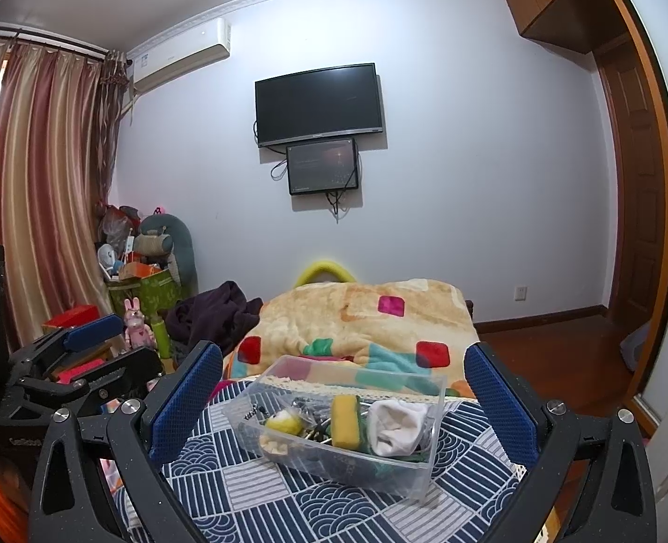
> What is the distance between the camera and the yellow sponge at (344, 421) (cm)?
27.6 cm, roughly.
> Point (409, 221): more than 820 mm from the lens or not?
yes
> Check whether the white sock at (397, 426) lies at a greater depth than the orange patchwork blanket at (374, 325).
no
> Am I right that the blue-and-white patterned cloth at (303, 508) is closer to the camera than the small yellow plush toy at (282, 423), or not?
yes
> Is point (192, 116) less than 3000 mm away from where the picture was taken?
yes
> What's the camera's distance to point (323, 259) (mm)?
Point (323, 259) sits about 1714 mm away.
